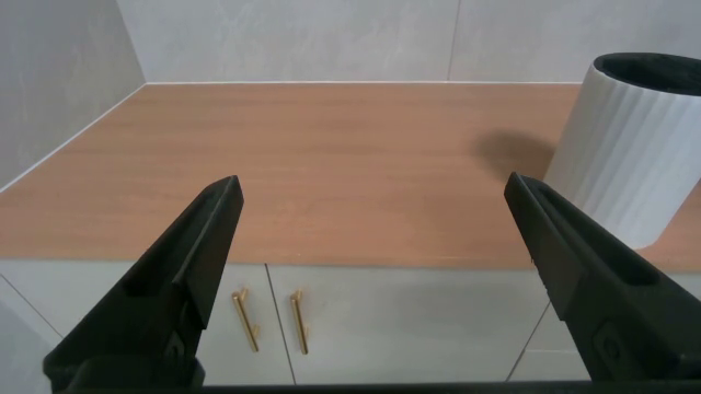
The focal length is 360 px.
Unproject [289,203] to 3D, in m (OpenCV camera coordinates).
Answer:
(-0.087, 0.001, 0.523)

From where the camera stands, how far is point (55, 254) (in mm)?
466

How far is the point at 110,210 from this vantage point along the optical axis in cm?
52.2

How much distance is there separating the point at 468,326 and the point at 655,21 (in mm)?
827

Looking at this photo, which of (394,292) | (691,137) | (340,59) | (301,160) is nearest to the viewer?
(691,137)

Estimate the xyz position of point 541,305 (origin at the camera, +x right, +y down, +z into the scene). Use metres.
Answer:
(0.277, 0.149, 0.507)

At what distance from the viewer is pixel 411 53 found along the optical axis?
86.3 cm

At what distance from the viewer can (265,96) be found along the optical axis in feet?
2.78

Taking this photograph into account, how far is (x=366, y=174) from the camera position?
1.887 ft

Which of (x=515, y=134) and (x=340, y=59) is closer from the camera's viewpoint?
(x=515, y=134)

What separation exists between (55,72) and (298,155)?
0.49 meters

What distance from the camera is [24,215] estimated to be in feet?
1.70

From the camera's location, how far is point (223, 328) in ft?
1.93

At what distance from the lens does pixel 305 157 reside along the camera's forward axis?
62.3 centimetres

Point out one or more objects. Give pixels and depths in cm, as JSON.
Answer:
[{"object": "holder", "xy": [634, 142], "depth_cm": 36.4}]

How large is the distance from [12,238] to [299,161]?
0.42 meters

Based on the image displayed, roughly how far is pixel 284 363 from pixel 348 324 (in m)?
0.21

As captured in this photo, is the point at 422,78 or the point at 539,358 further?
the point at 422,78
